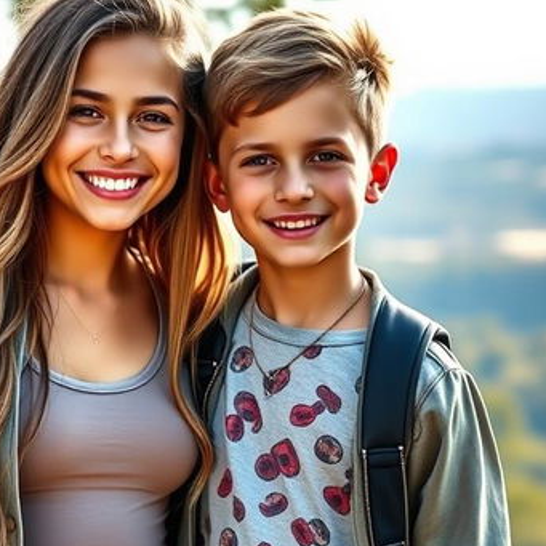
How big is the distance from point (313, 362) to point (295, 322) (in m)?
0.10

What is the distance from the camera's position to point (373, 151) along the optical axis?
8.44 feet

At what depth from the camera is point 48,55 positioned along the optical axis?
2495 millimetres

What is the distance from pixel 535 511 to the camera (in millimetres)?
49566

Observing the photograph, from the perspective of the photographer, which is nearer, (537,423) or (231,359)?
(231,359)

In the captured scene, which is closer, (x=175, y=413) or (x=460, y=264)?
(x=175, y=413)

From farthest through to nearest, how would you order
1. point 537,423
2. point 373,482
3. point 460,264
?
point 537,423
point 460,264
point 373,482

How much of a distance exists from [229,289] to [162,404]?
1.04 feet

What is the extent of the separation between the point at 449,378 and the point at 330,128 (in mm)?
490

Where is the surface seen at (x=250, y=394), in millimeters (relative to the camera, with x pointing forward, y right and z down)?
(2505, -41, 222)

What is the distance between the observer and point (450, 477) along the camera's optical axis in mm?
2275

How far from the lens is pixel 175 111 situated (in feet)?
8.35

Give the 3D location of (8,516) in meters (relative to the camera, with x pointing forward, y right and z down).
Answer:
(2.31, -0.45, 0.41)

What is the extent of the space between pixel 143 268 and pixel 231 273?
0.18 metres

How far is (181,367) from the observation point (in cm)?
255

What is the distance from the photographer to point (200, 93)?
8.61ft

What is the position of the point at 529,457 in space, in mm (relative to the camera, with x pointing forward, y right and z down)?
(53729, 9937, 7157)

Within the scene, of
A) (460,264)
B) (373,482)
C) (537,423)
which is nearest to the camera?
(373,482)

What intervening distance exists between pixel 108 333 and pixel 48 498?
0.33 m

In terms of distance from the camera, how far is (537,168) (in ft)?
175

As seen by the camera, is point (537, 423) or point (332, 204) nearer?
point (332, 204)

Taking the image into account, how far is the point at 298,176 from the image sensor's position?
243 cm

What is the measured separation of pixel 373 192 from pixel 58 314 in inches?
24.9
